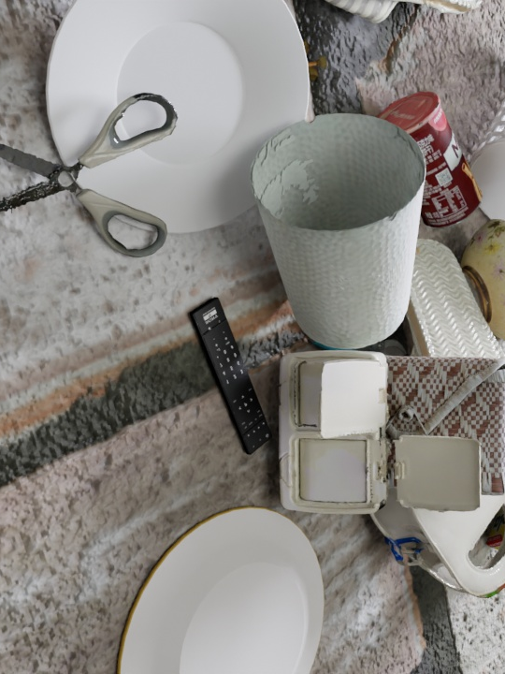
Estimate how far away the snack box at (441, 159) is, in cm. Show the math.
Opposite edges: (405, 96), (458, 222)
Physical span ≈ 13.8 cm
Span in pixels = √((458 − 405)² + (222 − 96)²) = 137 px
Focal length ≈ 860 px
Distance from the camera = focal length × physical span / span in pixels = 860 × 13.8 / 137 = 86.6 cm
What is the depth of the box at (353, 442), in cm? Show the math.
Opposite edges: (278, 450), (480, 450)
Physical span ≈ 16.9 cm
Span in pixels = 480 − 278 = 202 px
Distance from the camera = focal length × physical span / span in pixels = 860 × 16.9 / 202 = 72.0 cm
